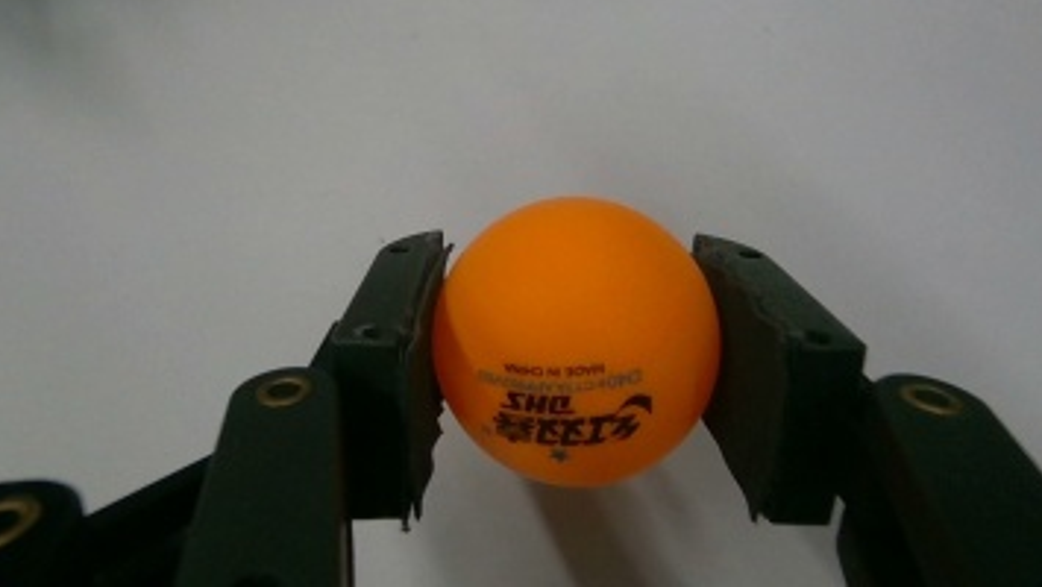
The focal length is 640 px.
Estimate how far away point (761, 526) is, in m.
0.116
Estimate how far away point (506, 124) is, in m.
0.173
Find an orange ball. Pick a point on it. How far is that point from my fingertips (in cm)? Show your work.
Where the fingertips would meet: pixel (554, 271), depth ≈ 11.2 cm
Orange ball: pixel (576, 333), depth ≈ 6.2 cm
Forward = object depth - fingertip depth = 6.2 - 11.2 = -5.0 cm
Right of the fingertips ≈ -0.2 cm
Down from the fingertips ≈ 0.3 cm
Total distance = √(forward² + right² + down²) = √((-5.0)² + (-0.2)² + 0.3²) = 5.0 cm
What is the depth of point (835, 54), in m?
0.178
